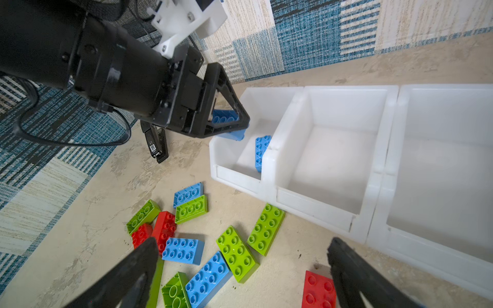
[request] Do you agree or disagree: the gripper isn't to the left of the blue studded plastic brick seen at (202, 287) in the wrist camera image.
[reply] Agree
[request] If a robot that mixes up left and right were told to grab the one on the left in this view, which of the red lego seen at (319, 291) or the blue studded plastic brick seen at (202, 287) would it grab?
[reply] The red lego
[request] If you scanned the image starting at its right edge, which would you reach last, the red lego seen at (319, 291) or the green lego seen at (244, 264)?
[reply] The green lego
